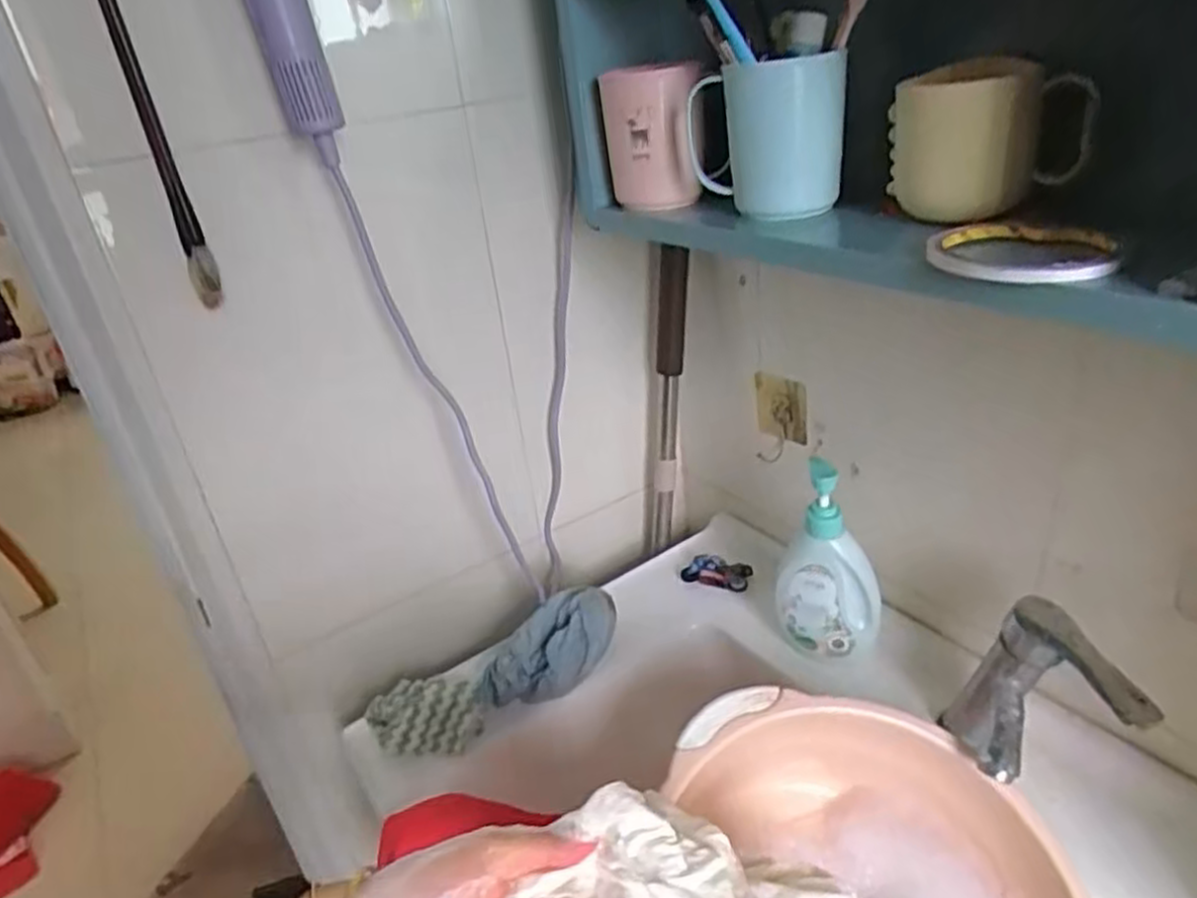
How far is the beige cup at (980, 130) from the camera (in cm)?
44.0
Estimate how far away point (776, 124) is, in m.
0.480
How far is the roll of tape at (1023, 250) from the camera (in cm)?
38.6
